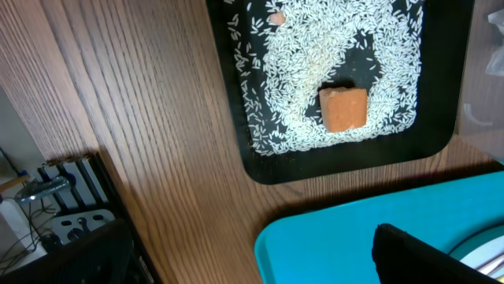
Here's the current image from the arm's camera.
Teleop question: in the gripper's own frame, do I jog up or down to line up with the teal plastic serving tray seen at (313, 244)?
down
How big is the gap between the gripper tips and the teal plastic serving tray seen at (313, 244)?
about 0.258 metres
